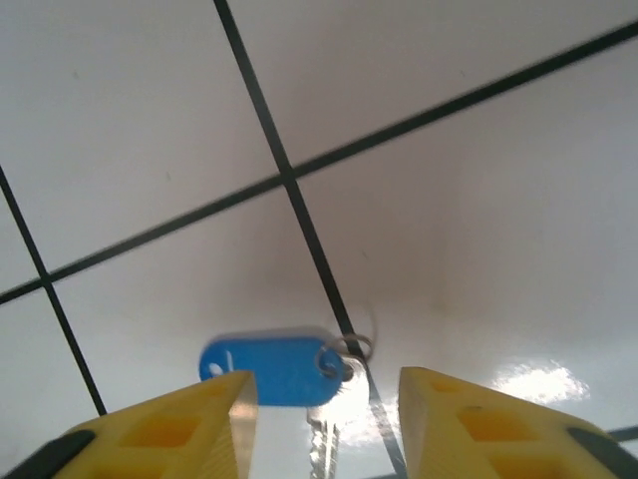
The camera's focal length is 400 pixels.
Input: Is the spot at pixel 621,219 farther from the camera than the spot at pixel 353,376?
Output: No
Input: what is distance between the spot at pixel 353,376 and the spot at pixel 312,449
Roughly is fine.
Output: About 0.03m
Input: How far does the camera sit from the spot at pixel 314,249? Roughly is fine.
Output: About 0.12m
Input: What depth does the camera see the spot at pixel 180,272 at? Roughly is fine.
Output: About 0.13m
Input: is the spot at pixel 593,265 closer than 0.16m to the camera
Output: Yes
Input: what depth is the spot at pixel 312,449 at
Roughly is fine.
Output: About 0.13m
